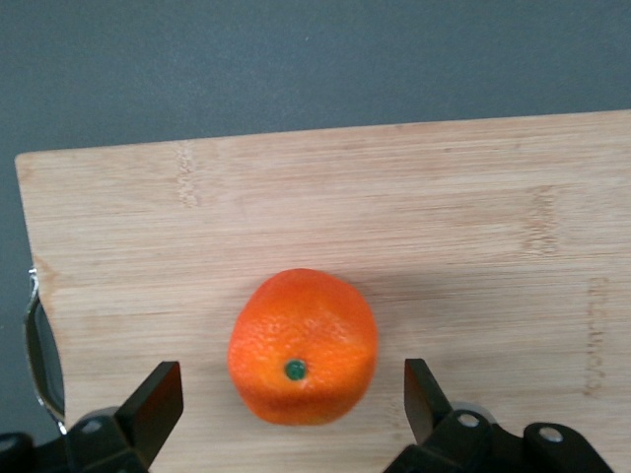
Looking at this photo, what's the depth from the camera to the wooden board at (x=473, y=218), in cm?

Roughly 19.6 cm.

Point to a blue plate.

I don't see any blue plate in this image.

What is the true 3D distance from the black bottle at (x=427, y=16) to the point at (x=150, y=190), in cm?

This photo doesn't show any black bottle.

